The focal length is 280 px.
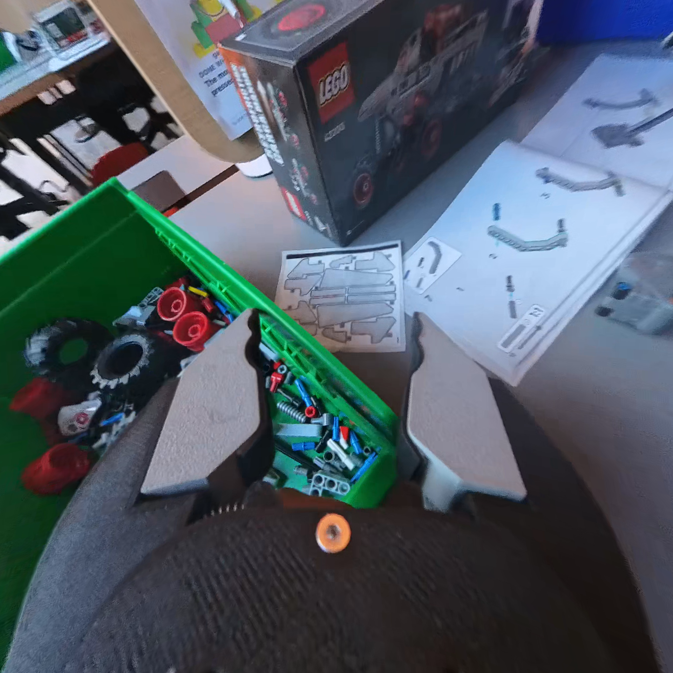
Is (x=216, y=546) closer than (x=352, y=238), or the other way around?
(x=216, y=546)

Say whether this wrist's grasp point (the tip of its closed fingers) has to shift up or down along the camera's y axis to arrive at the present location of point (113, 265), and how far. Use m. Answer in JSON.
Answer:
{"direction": "up", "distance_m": 0.048}

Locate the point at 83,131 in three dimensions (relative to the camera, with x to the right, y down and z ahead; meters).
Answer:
(-2.252, -1.819, 2.510)

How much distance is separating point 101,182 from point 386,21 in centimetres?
200.8

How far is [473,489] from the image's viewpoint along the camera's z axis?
6.0 cm

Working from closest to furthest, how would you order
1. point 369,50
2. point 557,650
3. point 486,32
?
point 557,650
point 369,50
point 486,32

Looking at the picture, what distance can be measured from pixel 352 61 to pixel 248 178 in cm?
23.2

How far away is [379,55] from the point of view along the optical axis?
0.589 feet

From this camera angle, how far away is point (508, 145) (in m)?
0.245

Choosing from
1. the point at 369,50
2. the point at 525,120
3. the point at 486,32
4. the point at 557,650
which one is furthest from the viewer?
the point at 525,120

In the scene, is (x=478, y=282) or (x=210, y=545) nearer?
(x=210, y=545)

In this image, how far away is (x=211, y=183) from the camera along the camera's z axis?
0.379 metres

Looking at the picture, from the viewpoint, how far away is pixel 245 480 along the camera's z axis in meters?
0.070

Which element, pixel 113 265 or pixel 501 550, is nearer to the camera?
pixel 501 550

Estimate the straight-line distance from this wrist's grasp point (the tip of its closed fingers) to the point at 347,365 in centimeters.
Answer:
7.9

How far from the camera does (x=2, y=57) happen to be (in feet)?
3.611

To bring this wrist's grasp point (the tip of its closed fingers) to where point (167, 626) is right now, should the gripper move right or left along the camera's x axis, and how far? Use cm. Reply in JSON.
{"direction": "left", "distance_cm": 2.4}

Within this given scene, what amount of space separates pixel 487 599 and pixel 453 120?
338 millimetres

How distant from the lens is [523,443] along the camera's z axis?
0.228 feet

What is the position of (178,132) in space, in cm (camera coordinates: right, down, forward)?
(-120.8, -155.8, 215.4)

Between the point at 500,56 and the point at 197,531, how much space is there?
0.389 m

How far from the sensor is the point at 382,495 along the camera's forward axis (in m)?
0.138

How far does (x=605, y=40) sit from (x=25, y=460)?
68.9 centimetres

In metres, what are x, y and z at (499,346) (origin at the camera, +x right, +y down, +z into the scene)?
(0.116, 0.007, 0.202)

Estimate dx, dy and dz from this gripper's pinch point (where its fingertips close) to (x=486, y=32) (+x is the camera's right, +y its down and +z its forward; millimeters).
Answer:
(120, -227, 73)

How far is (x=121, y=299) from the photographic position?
0.872ft
